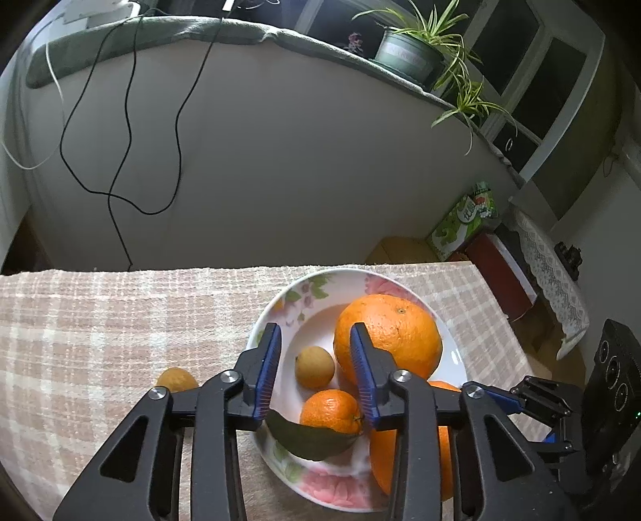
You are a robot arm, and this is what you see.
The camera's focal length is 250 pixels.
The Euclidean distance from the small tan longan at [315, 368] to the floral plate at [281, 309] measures 4.2 cm.
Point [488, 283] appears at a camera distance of 68.9 cm.
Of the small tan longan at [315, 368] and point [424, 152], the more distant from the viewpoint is point [424, 152].
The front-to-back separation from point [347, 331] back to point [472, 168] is 46.1 cm.
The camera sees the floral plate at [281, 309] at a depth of 15.2 cm.
